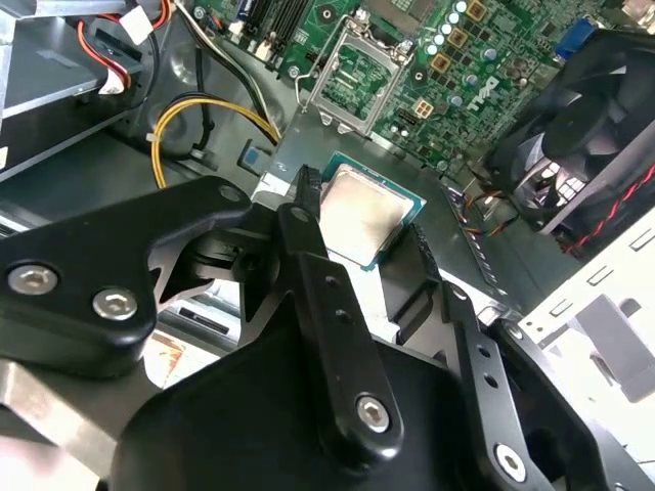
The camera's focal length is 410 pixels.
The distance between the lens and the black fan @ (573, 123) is 20.0 centimeters.
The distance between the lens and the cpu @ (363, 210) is 14.7 centimeters.
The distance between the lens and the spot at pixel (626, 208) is 16.7 centimeters.
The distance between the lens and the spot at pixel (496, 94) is 28.8 centimeters.
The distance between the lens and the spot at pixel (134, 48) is 28.8 centimeters.
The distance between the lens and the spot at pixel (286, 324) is 8.8 centimeters.
